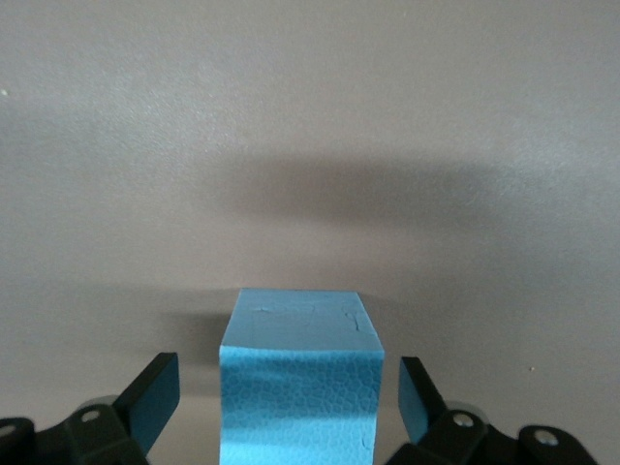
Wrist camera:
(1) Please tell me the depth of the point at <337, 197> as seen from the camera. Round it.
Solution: Somewhere near 17 cm.
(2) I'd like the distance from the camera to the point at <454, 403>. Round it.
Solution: Roughly 20 cm.
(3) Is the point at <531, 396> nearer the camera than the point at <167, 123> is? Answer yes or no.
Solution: no
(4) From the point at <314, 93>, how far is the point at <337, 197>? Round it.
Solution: Just about 5 cm.
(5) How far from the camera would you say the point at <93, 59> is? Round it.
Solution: Around 16 cm.
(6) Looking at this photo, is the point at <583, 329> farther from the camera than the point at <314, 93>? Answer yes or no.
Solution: yes
